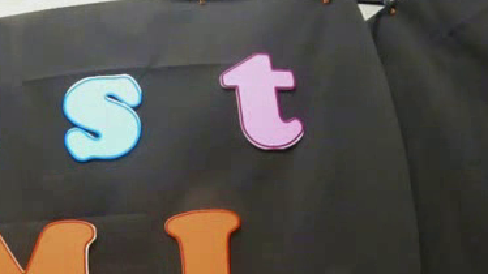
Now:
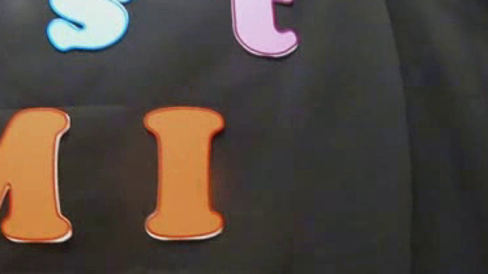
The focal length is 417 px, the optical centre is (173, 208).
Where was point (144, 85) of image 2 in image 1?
[161, 189]
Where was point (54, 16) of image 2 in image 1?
[69, 125]
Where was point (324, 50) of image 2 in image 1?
[328, 131]
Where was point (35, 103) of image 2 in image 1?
[62, 214]
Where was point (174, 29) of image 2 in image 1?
[184, 130]
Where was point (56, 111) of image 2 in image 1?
[83, 222]
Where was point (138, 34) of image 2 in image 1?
[152, 139]
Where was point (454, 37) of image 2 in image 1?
[452, 104]
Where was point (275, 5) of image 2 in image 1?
[279, 93]
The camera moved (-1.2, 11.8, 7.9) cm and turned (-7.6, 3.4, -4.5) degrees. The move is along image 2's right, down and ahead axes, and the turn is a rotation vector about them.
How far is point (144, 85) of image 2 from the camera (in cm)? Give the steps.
In image 1: (161, 189)
Lens distortion: too large to triangulate
Estimated depth ≈ 85.4 cm
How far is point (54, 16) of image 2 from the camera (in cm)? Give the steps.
In image 1: (69, 125)
Lens distortion: too large to triangulate
Estimated depth ≈ 83.1 cm
